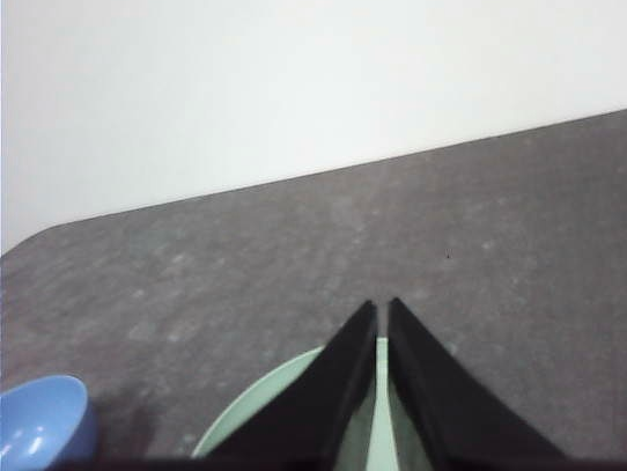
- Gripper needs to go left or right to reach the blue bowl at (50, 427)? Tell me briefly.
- Left, I think.
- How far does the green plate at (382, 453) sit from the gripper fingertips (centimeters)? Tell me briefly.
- 25.6 cm.
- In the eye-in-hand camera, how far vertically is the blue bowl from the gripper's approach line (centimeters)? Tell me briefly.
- Target offset 26.7 cm down.
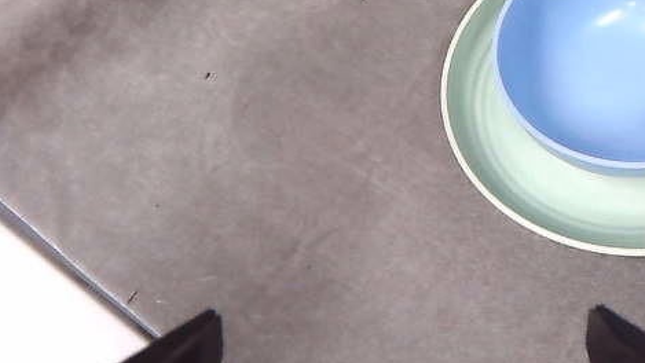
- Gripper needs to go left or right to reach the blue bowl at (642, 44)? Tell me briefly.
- Right, I think.
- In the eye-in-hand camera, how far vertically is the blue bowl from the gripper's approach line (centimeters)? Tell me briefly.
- Target offset 1.4 cm up.
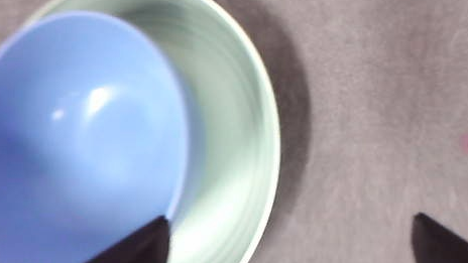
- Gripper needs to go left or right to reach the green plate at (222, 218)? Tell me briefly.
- Left, I think.
